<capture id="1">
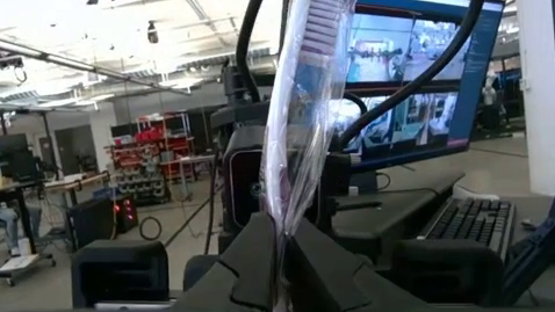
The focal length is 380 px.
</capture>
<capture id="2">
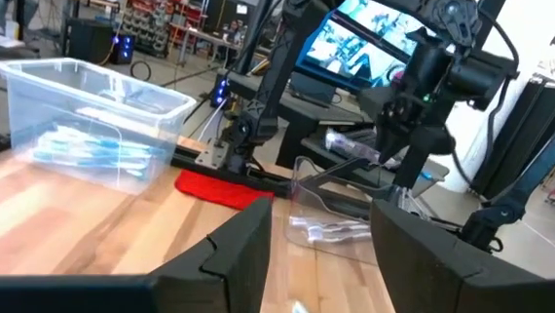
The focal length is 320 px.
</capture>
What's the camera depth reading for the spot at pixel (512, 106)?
about 3.77 meters
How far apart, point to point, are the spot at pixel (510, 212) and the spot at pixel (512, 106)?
about 4.01 meters
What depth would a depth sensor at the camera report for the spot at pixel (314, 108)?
about 1.03 meters
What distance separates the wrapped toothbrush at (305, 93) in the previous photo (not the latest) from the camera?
about 0.11 meters
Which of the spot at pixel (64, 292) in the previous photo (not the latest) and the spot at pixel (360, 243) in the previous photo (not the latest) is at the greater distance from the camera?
the spot at pixel (64, 292) in the previous photo (not the latest)
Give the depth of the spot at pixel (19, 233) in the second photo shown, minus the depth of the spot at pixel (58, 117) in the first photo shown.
-4.66 meters
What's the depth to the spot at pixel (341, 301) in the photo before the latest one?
about 0.06 meters
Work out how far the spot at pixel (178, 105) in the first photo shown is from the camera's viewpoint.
about 5.46 meters
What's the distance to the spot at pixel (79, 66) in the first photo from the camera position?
about 4.89 meters
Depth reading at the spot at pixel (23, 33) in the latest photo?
about 3.65 meters
